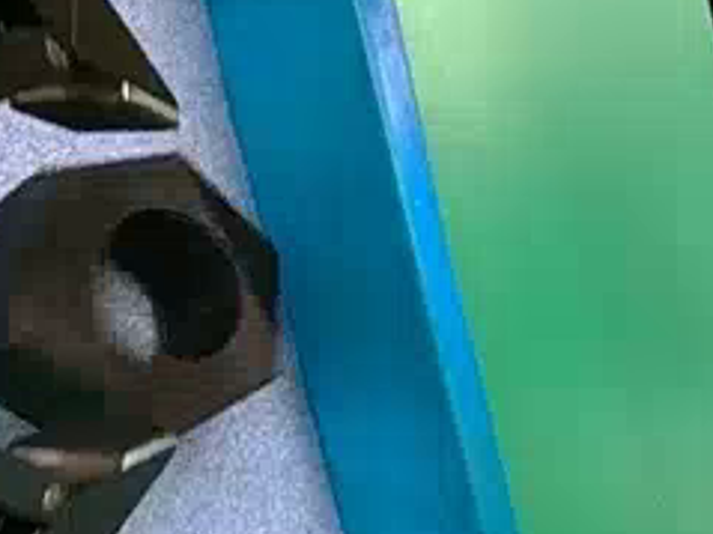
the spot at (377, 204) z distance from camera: 9 inches.
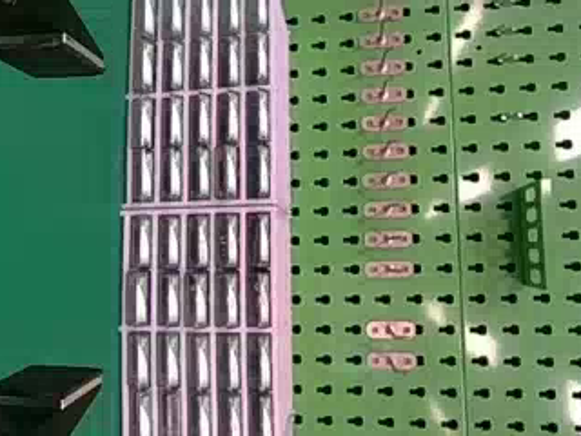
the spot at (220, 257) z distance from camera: 21 inches.
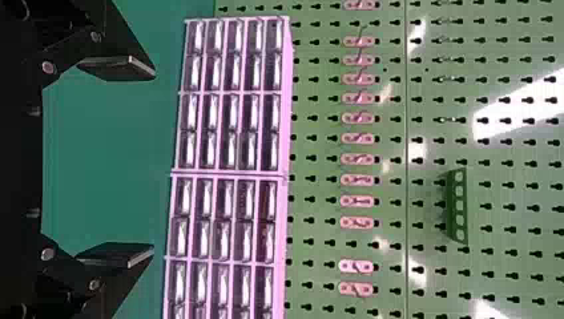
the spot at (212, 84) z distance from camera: 23 inches.
